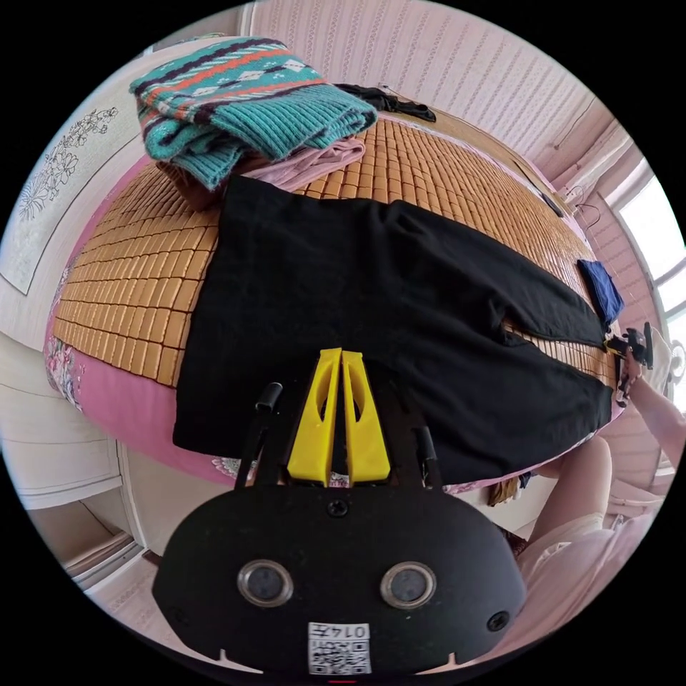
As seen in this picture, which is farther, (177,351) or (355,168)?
(355,168)

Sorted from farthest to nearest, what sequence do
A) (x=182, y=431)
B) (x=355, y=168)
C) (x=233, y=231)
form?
(x=355, y=168), (x=233, y=231), (x=182, y=431)

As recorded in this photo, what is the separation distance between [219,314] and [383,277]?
199 mm

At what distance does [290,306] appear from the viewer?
0.216m

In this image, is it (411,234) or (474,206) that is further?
(474,206)

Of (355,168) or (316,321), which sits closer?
(316,321)

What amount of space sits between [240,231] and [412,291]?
240mm

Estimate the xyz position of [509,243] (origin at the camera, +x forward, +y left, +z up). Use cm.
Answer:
(34.3, -39.2, 25.4)

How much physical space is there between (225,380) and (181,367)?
6.0cm

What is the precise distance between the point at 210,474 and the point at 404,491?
26.1 cm

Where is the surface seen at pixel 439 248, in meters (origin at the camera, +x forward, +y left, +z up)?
(0.254, -0.137, 0.148)

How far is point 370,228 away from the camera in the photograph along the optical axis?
0.246m

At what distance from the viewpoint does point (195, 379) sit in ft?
0.602

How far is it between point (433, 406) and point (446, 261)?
0.633 feet

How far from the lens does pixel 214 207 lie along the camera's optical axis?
24.6 centimetres

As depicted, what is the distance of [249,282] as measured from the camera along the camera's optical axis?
0.214 m

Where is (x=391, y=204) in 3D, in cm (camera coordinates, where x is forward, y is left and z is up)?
(26.2, -7.1, 22.6)

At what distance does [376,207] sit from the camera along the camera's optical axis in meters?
0.254

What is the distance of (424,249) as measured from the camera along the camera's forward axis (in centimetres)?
23.9

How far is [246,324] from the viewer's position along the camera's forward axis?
20.4 cm

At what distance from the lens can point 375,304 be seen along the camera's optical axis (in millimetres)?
226

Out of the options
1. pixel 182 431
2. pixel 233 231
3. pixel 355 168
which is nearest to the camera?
pixel 182 431

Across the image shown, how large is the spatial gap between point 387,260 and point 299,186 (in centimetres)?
21.1
